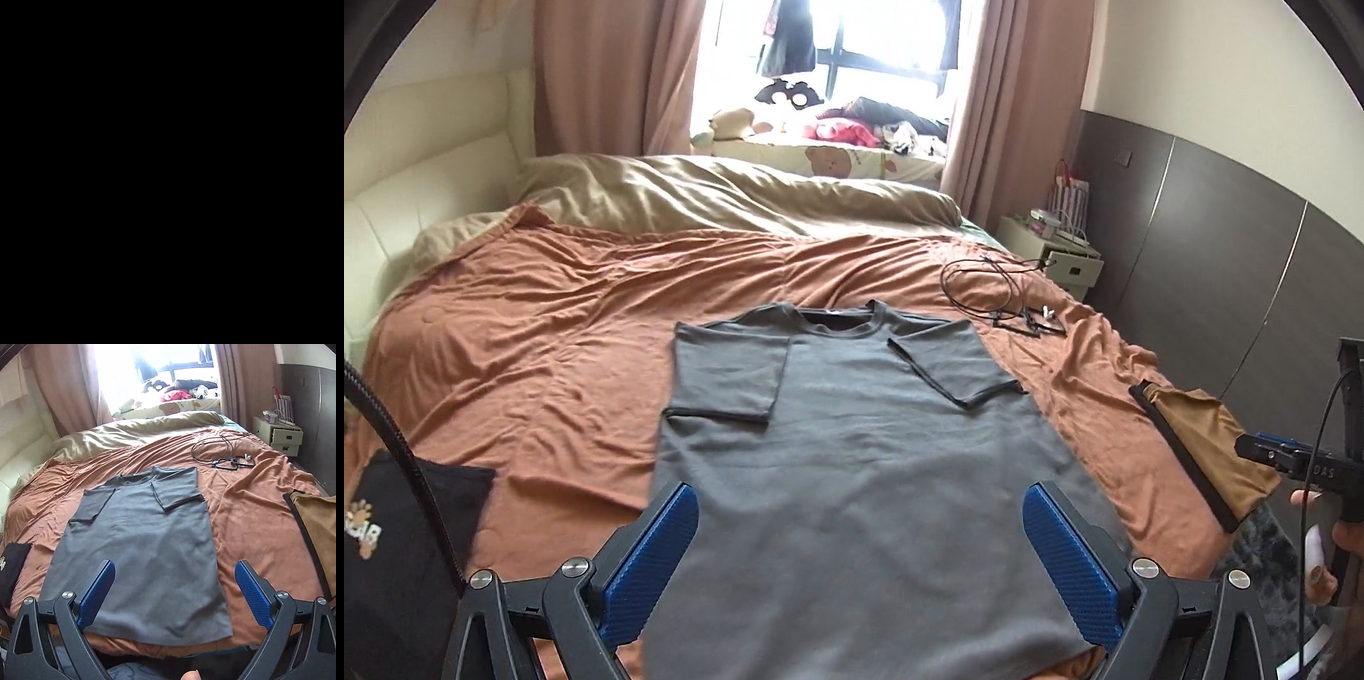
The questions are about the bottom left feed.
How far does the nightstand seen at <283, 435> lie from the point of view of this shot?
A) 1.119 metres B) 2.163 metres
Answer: A)
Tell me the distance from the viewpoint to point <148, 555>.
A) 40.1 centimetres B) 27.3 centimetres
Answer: A)
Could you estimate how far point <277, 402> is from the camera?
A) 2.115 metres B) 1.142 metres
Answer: B)
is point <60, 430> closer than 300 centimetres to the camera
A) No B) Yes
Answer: B)
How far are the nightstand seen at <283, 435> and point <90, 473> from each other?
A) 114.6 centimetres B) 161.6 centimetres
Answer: B)
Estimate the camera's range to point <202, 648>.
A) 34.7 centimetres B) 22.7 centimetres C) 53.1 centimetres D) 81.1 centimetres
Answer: B)
